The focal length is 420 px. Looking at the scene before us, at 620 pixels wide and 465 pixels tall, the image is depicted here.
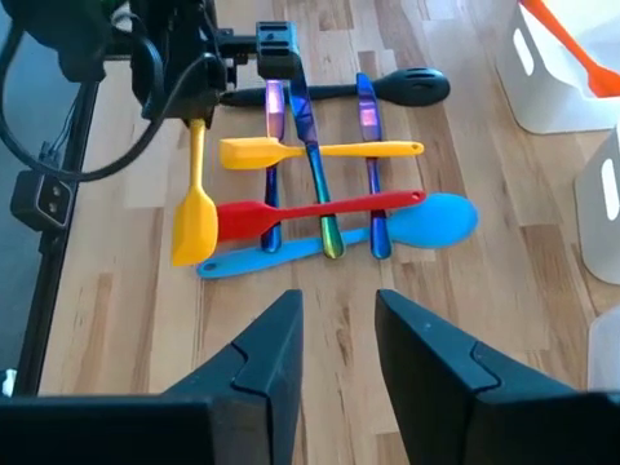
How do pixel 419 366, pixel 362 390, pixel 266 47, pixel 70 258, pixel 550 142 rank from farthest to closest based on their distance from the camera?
pixel 550 142, pixel 70 258, pixel 362 390, pixel 266 47, pixel 419 366

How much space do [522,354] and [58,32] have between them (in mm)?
410

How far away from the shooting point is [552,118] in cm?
43.3

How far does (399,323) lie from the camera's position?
0.278 ft

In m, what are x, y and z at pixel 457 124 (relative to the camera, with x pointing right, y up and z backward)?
(0.165, 0.120, -0.466)

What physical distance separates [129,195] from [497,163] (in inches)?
15.31

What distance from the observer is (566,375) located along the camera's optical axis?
35.3 cm

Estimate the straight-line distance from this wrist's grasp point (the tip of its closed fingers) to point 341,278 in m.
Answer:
0.284

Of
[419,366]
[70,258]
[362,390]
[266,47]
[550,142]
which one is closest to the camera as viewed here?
[419,366]

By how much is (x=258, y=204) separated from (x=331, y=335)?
0.137 m

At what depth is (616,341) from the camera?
32.0cm

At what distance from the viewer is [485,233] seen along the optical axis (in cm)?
41.0

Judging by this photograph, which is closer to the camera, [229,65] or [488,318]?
[229,65]

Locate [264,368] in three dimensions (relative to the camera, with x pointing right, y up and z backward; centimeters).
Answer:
(-0.7, -2.1, -6.4)

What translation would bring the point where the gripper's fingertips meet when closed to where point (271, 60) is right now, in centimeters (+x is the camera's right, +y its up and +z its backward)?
(-3.9, 15.3, -21.5)

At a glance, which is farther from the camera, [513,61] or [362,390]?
[513,61]

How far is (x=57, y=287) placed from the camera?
0.392 m

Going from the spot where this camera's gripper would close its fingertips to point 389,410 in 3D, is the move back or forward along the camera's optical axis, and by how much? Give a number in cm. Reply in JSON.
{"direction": "forward", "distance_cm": 23.4}

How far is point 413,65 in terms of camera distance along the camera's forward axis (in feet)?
1.656

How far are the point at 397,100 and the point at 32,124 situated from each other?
5.299ft

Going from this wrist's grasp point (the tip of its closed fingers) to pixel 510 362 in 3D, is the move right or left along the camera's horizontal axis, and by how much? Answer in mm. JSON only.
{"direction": "right", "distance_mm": 23}

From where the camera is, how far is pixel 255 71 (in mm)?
503

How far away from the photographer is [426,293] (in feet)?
1.261

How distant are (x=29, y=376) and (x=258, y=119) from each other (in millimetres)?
336

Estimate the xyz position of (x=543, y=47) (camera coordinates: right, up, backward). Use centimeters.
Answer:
(22.8, 18.1, -40.8)

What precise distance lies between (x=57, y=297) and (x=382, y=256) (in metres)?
0.307

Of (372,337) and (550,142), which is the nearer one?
(372,337)
